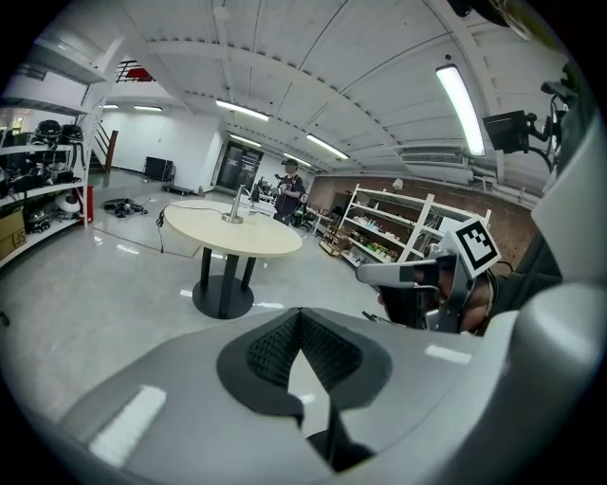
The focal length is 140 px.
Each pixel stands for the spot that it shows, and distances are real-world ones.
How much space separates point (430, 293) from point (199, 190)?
5.868 m

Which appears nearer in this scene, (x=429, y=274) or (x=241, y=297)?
(x=429, y=274)

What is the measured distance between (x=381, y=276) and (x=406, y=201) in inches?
128.58

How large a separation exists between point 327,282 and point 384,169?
382.3 centimetres

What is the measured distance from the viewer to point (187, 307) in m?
0.922

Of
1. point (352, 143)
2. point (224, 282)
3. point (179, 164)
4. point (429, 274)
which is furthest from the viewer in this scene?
point (179, 164)

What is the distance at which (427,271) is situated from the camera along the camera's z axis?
0.479 ft

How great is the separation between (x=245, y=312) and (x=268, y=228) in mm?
762

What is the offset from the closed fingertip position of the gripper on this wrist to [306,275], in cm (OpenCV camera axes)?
(9.4, 50.3, 210.4)

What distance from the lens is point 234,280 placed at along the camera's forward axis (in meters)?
1.448

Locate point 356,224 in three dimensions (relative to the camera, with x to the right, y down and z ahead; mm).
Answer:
(1684, -455, 4146)

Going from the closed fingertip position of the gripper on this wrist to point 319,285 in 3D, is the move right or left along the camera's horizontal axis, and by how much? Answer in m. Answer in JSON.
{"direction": "right", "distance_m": 0.271}

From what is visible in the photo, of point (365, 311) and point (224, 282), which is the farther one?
point (365, 311)

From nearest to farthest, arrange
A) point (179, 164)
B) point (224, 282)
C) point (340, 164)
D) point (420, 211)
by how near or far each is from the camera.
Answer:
point (224, 282), point (420, 211), point (179, 164), point (340, 164)

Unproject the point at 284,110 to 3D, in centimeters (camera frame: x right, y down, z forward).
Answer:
(-38.7, -311.3, 272.5)

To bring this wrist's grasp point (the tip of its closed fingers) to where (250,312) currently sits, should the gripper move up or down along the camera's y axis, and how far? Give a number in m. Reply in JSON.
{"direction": "down", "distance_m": 0.600}

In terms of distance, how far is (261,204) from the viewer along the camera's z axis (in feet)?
7.255

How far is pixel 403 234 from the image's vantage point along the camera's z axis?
9.196ft

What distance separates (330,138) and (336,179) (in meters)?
2.476

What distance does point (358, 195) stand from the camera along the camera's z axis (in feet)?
13.149

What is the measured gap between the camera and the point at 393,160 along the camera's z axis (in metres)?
3.047

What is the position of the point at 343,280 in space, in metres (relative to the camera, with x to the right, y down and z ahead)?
(0.792, 0.748, 2.496)

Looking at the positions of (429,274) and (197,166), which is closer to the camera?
(429,274)

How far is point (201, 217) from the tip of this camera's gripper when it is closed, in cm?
93.2

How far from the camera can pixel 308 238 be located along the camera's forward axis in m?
4.462

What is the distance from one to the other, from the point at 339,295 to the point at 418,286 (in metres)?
2.043

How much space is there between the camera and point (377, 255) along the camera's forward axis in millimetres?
2909
